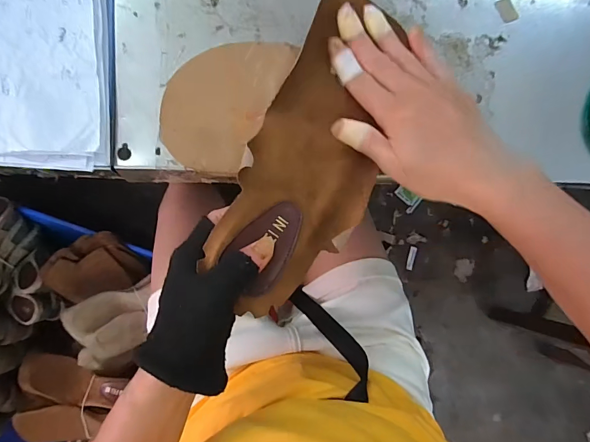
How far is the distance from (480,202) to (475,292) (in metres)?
0.98

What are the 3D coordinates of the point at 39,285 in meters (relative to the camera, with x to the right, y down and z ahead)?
(-0.525, 0.133, 0.723)

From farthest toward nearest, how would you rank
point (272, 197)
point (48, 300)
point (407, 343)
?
point (48, 300)
point (407, 343)
point (272, 197)

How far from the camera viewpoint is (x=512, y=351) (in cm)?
110.6

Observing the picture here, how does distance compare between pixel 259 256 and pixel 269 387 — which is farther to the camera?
pixel 269 387

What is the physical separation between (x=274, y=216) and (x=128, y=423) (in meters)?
0.17

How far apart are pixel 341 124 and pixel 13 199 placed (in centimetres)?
77.3

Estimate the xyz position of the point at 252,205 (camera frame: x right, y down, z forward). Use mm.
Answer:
(-30, -10, 258)

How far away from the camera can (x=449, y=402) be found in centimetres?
107.2

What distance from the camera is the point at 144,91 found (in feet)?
0.97

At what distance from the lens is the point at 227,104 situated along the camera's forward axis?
12.04 inches

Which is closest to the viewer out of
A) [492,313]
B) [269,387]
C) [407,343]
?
[269,387]

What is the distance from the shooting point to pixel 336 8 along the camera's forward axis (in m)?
0.29

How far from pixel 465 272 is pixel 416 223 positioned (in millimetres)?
207

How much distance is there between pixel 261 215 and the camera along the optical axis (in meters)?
0.26

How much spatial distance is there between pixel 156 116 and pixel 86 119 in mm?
51

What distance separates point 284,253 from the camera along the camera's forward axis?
0.856 feet

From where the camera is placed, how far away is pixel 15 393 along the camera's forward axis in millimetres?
694

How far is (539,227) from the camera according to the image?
0.800 feet

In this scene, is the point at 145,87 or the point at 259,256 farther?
the point at 145,87

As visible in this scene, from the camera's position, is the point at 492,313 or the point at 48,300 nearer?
the point at 48,300

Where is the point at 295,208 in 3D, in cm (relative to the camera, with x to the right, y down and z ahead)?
(0.0, -0.8, 27.0)

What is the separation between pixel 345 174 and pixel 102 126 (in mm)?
188
